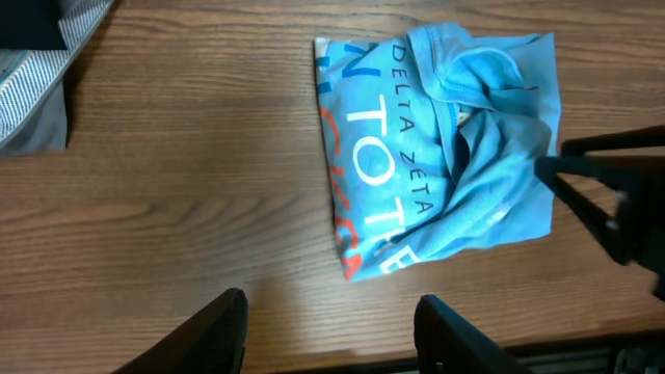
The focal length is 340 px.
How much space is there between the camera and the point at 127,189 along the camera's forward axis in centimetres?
30.2

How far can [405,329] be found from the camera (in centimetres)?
37.9

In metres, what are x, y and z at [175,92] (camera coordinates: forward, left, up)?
(0.286, 0.135, 0.081)

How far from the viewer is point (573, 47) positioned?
31.8cm

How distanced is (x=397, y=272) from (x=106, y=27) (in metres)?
0.344

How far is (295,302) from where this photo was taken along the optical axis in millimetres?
353

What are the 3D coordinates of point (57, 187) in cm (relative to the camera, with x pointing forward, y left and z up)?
(29.4, 24.4, 0.0)

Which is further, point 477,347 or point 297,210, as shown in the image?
point 297,210

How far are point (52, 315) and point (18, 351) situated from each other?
53 mm

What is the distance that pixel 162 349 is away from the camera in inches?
2.38

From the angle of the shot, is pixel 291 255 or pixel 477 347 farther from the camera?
pixel 291 255

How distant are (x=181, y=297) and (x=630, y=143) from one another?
388 millimetres

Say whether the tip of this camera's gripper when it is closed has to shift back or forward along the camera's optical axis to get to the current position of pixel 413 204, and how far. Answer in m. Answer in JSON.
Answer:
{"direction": "forward", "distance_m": 0.186}

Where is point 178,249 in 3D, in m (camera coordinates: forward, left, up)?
(0.323, 0.150, -0.059)

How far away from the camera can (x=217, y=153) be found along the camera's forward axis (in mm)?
304

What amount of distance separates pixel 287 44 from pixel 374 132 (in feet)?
0.352

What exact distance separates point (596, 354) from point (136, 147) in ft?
1.822

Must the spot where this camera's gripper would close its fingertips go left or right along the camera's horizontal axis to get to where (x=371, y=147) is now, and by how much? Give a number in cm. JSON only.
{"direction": "right", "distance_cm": 3.1}

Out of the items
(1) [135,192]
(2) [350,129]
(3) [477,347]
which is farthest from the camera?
(1) [135,192]

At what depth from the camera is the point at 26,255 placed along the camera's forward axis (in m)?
0.306

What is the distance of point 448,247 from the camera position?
0.296m

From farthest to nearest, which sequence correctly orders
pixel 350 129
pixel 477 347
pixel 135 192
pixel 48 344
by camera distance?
1. pixel 48 344
2. pixel 135 192
3. pixel 350 129
4. pixel 477 347

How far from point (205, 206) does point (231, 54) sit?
13.7 centimetres

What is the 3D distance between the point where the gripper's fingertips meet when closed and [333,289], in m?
0.269

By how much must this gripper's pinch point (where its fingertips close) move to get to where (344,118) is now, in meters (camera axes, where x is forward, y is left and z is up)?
(0.180, -0.009, 0.090)

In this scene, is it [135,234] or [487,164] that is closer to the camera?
[487,164]

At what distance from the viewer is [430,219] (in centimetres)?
29.0
